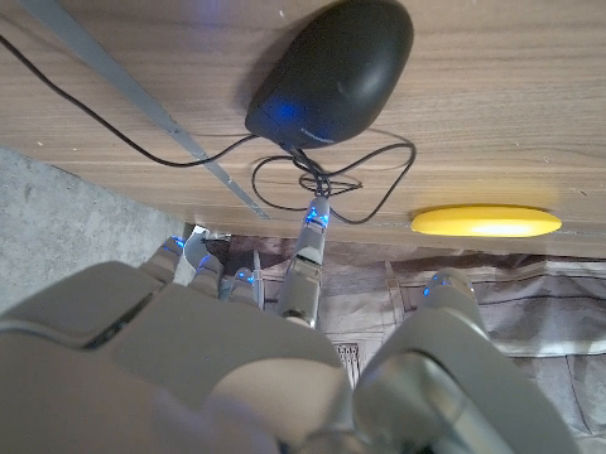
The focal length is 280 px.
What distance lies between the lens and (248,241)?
2.661 ft

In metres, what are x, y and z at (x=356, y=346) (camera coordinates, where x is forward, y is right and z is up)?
(0.675, 0.123, -0.262)

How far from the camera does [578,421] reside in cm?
65.5

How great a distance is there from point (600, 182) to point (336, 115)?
0.952ft

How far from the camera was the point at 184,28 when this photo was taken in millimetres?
130

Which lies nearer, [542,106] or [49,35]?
[49,35]

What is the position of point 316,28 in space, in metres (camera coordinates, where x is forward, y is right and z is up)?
(0.122, 0.005, 0.077)

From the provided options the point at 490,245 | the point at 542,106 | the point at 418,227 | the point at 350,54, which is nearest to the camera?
the point at 350,54

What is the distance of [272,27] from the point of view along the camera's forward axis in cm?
12.9

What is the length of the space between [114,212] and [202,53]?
0.409 m

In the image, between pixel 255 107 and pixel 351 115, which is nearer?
pixel 351 115

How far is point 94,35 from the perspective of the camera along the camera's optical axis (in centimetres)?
13.5

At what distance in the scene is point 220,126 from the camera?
21.5 centimetres

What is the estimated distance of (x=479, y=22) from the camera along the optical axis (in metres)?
0.126

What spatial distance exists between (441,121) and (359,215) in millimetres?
272

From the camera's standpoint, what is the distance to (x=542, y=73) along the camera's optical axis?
0.505 ft

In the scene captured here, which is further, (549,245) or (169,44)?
(549,245)

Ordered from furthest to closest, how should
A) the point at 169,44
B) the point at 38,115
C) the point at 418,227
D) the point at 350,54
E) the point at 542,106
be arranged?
the point at 418,227 > the point at 38,115 > the point at 542,106 > the point at 169,44 > the point at 350,54

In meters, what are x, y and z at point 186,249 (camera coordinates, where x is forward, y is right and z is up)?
(0.686, -0.298, -0.052)

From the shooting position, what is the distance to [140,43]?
13.9 centimetres

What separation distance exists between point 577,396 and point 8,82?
1033 millimetres

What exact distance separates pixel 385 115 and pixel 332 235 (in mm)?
485

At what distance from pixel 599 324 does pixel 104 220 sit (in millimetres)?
1030
